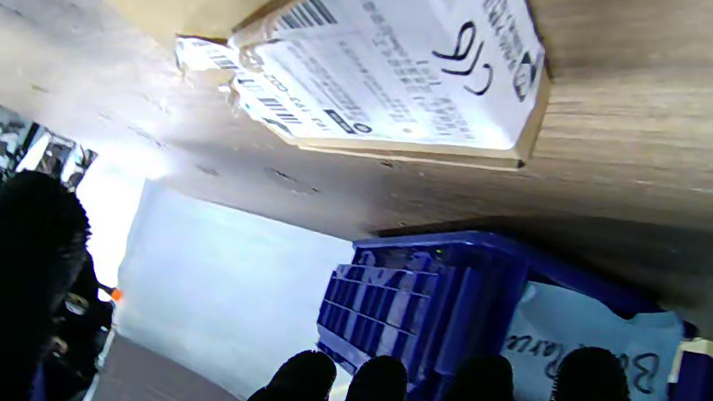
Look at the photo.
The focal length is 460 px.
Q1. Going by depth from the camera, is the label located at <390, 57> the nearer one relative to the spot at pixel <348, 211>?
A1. Yes.

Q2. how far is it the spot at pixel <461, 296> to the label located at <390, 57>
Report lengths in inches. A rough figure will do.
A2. 9

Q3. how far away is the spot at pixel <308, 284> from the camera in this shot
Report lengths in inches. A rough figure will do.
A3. 31

